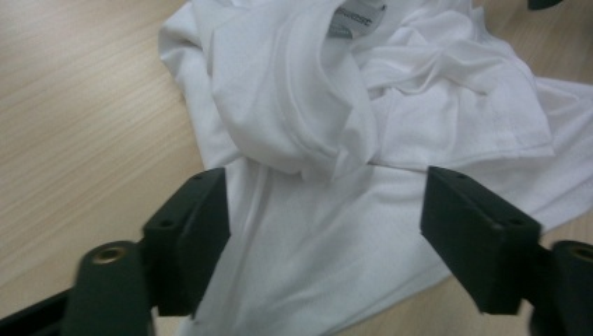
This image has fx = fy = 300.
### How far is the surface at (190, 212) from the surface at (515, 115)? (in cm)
~13.2 cm

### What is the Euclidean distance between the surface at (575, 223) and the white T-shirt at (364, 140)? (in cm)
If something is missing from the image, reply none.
~11.1 cm

